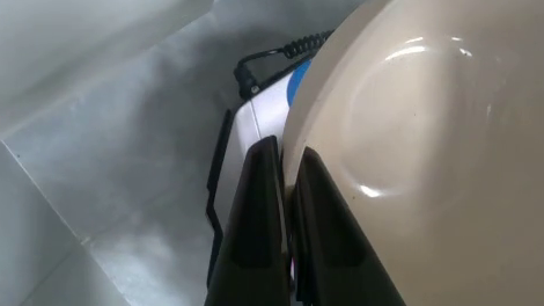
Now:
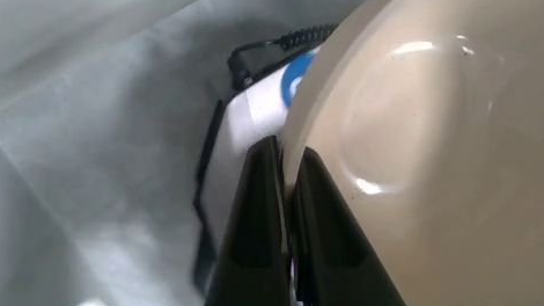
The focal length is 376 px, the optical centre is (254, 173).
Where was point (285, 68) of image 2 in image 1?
[290, 76]
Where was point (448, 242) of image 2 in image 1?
[451, 228]
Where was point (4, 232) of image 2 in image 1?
[25, 247]
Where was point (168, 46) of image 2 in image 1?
[176, 61]
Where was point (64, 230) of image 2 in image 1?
[82, 244]
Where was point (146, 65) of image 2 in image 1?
[155, 81]
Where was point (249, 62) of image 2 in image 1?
[255, 71]
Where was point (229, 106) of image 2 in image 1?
[237, 114]
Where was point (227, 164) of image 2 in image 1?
[235, 170]
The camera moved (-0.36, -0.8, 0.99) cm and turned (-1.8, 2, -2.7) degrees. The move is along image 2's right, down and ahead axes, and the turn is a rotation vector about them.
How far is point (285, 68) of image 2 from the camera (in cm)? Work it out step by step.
Same point in image 1: (290, 76)
Lens distortion: small
Without the rotation = (290, 76) rotated by (1.8, -2, 2.7) degrees = (282, 65)
Parallax in x = 282 − 285 = -3 px, too small to triangulate
Estimated depth ≈ 50.4 cm
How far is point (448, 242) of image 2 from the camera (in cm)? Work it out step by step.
Same point in image 1: (451, 228)
Lens distortion: small
Without the rotation = (451, 228) rotated by (1.8, -2, 2.7) degrees = (431, 224)
Parallax in y = 224 − 242 = -18 px
Pixels from centre = 224 − 173 = 51 px
Depth = (focal length × move down − pixels from centre × move ahead) / parallax = (376 × (-0.8) − 51 × 0.99) / (-18) = (-300.8 − 50.49) / (-18) = -351.29 / (-18) = 19.5 cm
